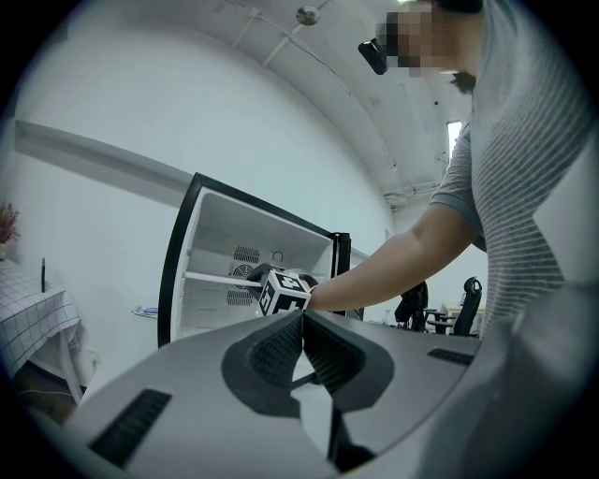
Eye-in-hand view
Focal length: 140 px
distance camera to pixel (411, 144): 1667 mm.
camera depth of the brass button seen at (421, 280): No brass button in this image.
the fridge seen at (234, 272) range from camera: 423 mm.
